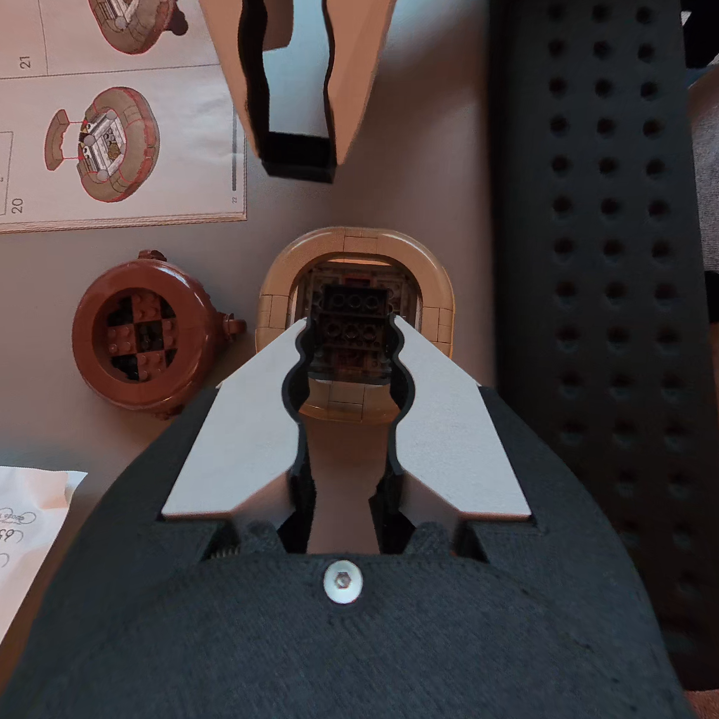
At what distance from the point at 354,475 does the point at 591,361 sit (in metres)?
0.130

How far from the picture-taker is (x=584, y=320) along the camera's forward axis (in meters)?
0.162

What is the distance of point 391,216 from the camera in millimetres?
189

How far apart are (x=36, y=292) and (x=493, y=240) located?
26.6 cm

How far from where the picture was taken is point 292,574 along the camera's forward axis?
2.04 inches

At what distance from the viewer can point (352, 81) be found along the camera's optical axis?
0.401 ft

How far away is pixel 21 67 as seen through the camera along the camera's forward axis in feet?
0.654

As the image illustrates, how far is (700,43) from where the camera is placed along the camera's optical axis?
356mm

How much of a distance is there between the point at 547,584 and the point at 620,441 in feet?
0.449

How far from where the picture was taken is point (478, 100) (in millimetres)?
193

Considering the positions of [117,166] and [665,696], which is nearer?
[665,696]

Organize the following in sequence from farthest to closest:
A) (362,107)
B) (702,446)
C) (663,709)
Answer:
(702,446), (362,107), (663,709)

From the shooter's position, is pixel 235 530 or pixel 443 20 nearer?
pixel 235 530

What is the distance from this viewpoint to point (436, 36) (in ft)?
0.645

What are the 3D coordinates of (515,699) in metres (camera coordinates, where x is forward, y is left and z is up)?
(0.041, -0.019, -0.041)

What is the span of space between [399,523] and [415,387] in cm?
10.9

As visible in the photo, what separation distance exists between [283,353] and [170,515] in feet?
0.183

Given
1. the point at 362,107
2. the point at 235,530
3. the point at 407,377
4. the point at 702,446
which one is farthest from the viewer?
the point at 702,446

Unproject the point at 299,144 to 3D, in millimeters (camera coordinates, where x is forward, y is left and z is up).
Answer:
(145, 27, 96)

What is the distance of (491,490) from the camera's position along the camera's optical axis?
68mm

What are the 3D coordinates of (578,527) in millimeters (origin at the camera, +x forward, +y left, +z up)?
(62, -40, -31)

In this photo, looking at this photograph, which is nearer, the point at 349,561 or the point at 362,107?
the point at 349,561

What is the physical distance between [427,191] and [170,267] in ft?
0.479
